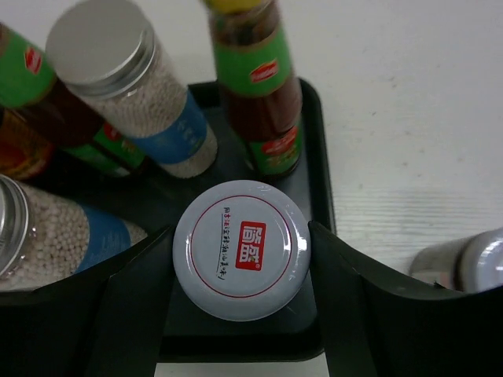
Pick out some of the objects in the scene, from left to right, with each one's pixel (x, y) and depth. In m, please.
1. brown sauce bottle: [30, 88]; 0.174 m
2. clear jar with pellets: [45, 238]; 0.160 m
3. clear jar with pellets: [108, 53]; 0.156 m
4. black tray: [152, 201]; 0.291 m
5. brown sauce bottle: [261, 93]; 0.160 m

